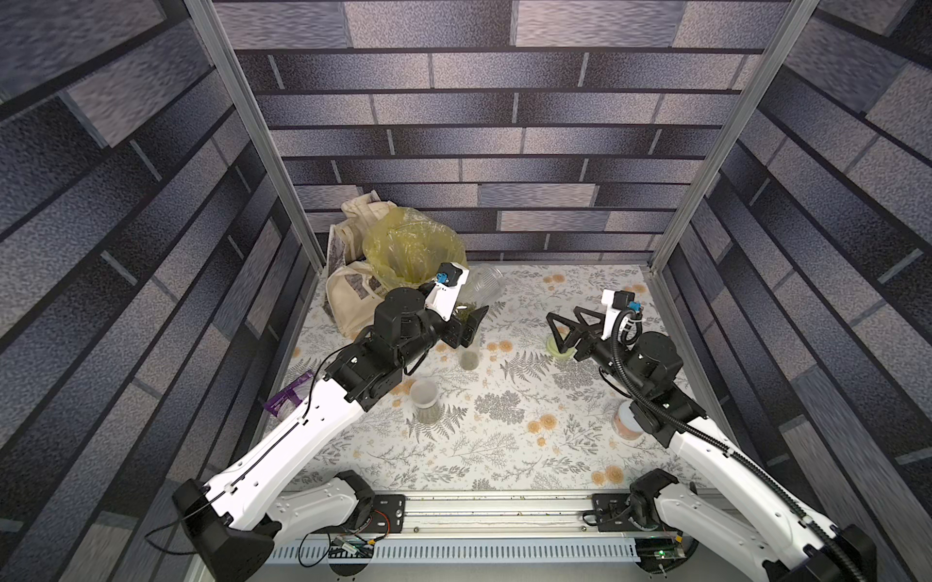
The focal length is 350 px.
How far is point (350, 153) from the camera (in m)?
0.965
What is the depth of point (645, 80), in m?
0.837
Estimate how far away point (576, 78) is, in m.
0.838
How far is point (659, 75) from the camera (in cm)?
82.8
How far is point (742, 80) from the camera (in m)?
0.825
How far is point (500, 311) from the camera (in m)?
1.109
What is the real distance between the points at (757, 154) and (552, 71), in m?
0.523
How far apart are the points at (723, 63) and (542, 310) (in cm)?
74.2
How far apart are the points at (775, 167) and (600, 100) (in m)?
0.417
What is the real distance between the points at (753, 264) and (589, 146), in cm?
49.9
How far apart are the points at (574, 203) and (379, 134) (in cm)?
60.8
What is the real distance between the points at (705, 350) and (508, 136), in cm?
82.4
